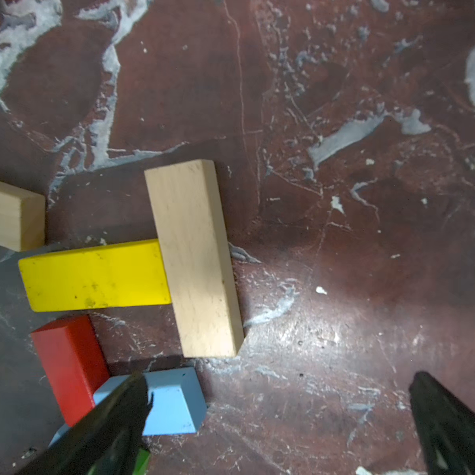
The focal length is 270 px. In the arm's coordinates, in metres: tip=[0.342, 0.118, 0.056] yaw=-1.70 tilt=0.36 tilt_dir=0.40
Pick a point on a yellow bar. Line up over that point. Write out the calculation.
Yellow bar: at (105, 276)
Where the gripper would land: (295, 324)
Gap right in the picture ≈ -0.099 m
Gap up in the picture ≈ 0.021 m
Picture right, in the arm's axes = (cos(yaw), sin(yaw)) = (cos(-1.70), sin(-1.70)) = (-0.129, -0.992)
Picture up, in the arm's axes = (-sin(yaw), cos(yaw)) = (0.992, -0.129)
Move = gap right * picture right + gap up * picture up = -0.099 * (-0.129, -0.992) + 0.021 * (0.992, -0.129) = (0.034, 0.095) m
New position = tip + move = (0.342, 0.118) + (0.034, 0.095) = (0.376, 0.213) m
Length of the move = sqrt(0.034^2 + 0.095^2) = 0.101 m
Lined up already (within 0.02 m)? 0.101 >= 0.02, so no
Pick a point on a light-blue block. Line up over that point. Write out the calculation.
Light-blue block: at (179, 408)
Where the gripper would land: (295, 324)
Gap right in the picture ≈ -0.062 m
Gap up in the picture ≈ -0.046 m
Picture right, in the arm's axes = (cos(yaw), sin(yaw)) = (cos(-1.70), sin(-1.70)) = (-0.129, -0.992)
Picture up, in the arm's axes = (-sin(yaw), cos(yaw)) = (0.992, -0.129)
Move = gap right * picture right + gap up * picture up = -0.062 * (-0.129, -0.992) + (-0.046) * (0.992, -0.129) = (-0.038, 0.067) m
New position = tip + move = (0.342, 0.118) + (-0.038, 0.067) = (0.304, 0.185) m
Length of the move = sqrt((-0.038)^2 + 0.067^2) = 0.077 m
Lined up already (within 0.02 m)? 0.077 >= 0.02, so no
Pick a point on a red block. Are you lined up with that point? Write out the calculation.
Red block: at (66, 342)
Where the gripper would land: (295, 324)
Gap right in the picture ≈ -0.130 m
Gap up in the picture ≈ -0.018 m
Picture right, in the arm's axes = (cos(yaw), sin(yaw)) = (cos(-1.70), sin(-1.70)) = (-0.129, -0.992)
Picture up, in the arm's axes = (-sin(yaw), cos(yaw)) = (0.992, -0.129)
Move = gap right * picture right + gap up * picture up = -0.130 * (-0.129, -0.992) + (-0.018) * (0.992, -0.129) = (-0.001, 0.131) m
New position = tip + move = (0.342, 0.118) + (-0.001, 0.131) = (0.341, 0.249) m
Length of the move = sqrt((-0.001)^2 + 0.131^2) = 0.131 m
Lined up (within 0.02 m)? 0.131 >= 0.02, so no
